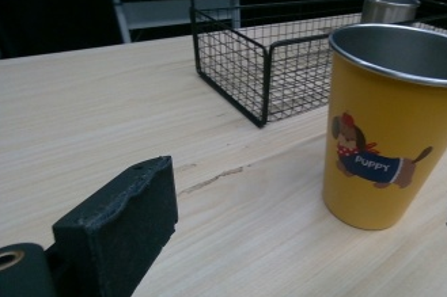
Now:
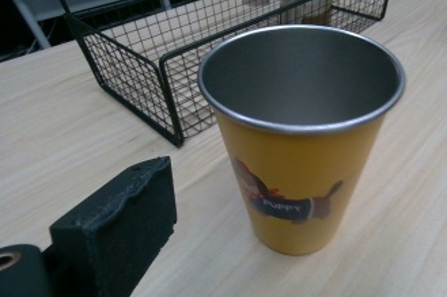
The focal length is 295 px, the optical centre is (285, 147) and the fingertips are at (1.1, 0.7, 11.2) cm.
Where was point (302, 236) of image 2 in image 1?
[373, 208]
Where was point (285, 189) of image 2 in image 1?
[383, 144]
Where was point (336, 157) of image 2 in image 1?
[433, 119]
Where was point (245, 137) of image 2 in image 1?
[360, 86]
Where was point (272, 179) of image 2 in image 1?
[373, 132]
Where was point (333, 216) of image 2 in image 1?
[410, 190]
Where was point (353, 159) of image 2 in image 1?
[446, 126]
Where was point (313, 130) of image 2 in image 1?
[420, 80]
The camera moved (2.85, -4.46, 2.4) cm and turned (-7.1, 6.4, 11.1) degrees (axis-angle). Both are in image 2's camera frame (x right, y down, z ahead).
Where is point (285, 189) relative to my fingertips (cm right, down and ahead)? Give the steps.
In image 1: (383, 144)
Lens distortion: small
Corrected for the turn = (383, 144) rotated by (7.1, -6.4, -11.1) degrees = (343, 93)
Shift in y = 93 - 189 = -96 px
Pixels from centre = 93 - 147 = -54 px
Depth = (focal length * move down - pixels from centre * move ahead) / shift = (295 * (-4.46) - (-54) * 2.4) / (-96) = (-1315.7 - (-129.6)) / (-96) = -1186.1 / (-96) = 12.4 cm
Right of the camera = (x - centre x) * depth / focal length = (285 - 285) * 12.4 / 295 = 0.0 cm
Down from the camera = (y - centre y) * depth / focal length = (189 - 147) * 12.4 / 295 = 1.8 cm
Offset = (right, down, depth) - fingertips = (0.0, 1.8, 12.4) - (1.1, 0.7, 11.2) = (-1.1, 1.1, 1.2) cm
Between the fingers? maybe
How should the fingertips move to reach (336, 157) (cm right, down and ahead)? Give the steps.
In image 1: (433, 119)
Lens distortion: small
Corrected for the turn = (433, 119) rotated by (7.1, -6.4, -11.1) degrees = (386, 59)
Shift in y = 59 - 157 = -98 px
Pixels from centre = 59 - 147 = -88 px
Depth = (focal length * move down - pixels from centre * move ahead) / shift = (295 * (-4.46) - (-88) * 2.4) / (-98) = (-1315.7 - (-211.2)) / (-98) = -1104.5 / (-98) = 11.3 cm
Right of the camera = (x - centre x) * depth / focal length = (336 - 285) * 11.3 / 295 = 2.0 cm
Down from the camera = (y - centre y) * depth / focal length = (157 - 147) * 11.3 / 295 = 0.4 cm
Offset = (right, down, depth) - fingertips = (2.0, 0.4, 11.3) - (1.1, 0.7, 11.2) = (0.9, -0.3, 0.1) cm
Between the fingers? yes
